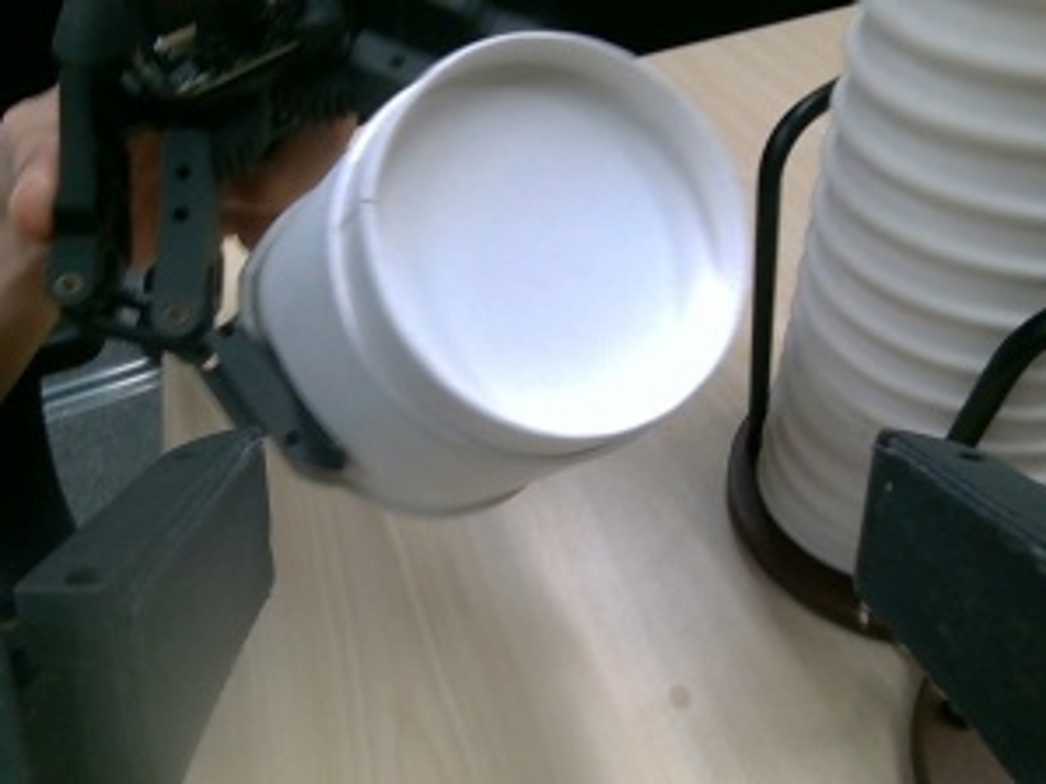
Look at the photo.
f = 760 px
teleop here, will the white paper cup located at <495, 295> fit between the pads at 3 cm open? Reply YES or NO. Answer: NO
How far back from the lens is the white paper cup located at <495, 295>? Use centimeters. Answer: It's roughly 10.8 cm from the lens.
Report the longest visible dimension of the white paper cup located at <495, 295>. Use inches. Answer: About 3.4 in, I think.
